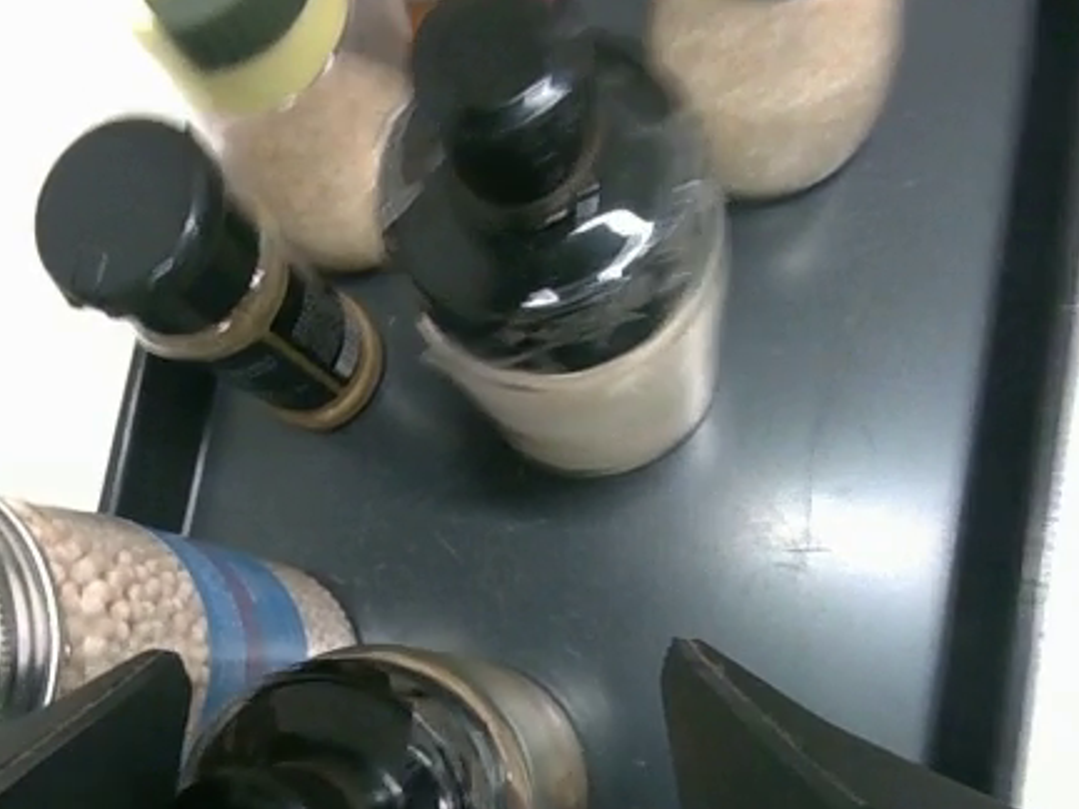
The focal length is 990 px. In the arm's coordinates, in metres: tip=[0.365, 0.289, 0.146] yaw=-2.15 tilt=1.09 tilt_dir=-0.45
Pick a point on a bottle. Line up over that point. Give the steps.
Bottle: at (548, 193)
Spot straight below the gripper: (460, 676)
Gap right in the image ≈ 0.022 m
Gap up in the image ≈ 0.072 m
Image right, in the arm's axes = (cos(yaw), sin(yaw)) = (cos(-2.15), sin(-2.15)) = (-0.547, -0.837)
Image up, in the arm's axes = (-sin(yaw), cos(yaw)) = (0.837, -0.547)
Move = gap right × image right + gap up × image up = 0.022 × (-0.547, -0.837) + 0.072 × (0.837, -0.547) = (0.048, -0.058) m
New position = tip + move = (0.365, 0.289) + (0.048, -0.058) = (0.413, 0.231) m
Distance to move = √(0.048² + (-0.058)²) = 0.075 m
Lined up before the move (within 0.02 m)? 0.075 ≥ 0.02, so no
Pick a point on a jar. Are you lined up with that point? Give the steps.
Jar: at (778, 26)
Spot straight below the gripper: (460, 676)
Gap right in the image ≈ 0.064 m
Gap up in the image ≈ 0.133 m
Image right, in the arm's axes = (cos(yaw), sin(yaw)) = (cos(-2.15), sin(-2.15)) = (-0.547, -0.837)
Image up, in the arm's axes = (-sin(yaw), cos(yaw)) = (0.837, -0.547)
Move = gap right × image right + gap up × image up = 0.064 × (-0.547, -0.837) + 0.133 × (0.837, -0.547) = (0.076, -0.126) m
New position = tip + move = (0.365, 0.289) + (0.076, -0.126) = (0.441, 0.163) m
Distance to move = √(0.076² + (-0.126)²) = 0.147 m
Lined up (within 0.02 m)? 0.147 ≥ 0.02, so no
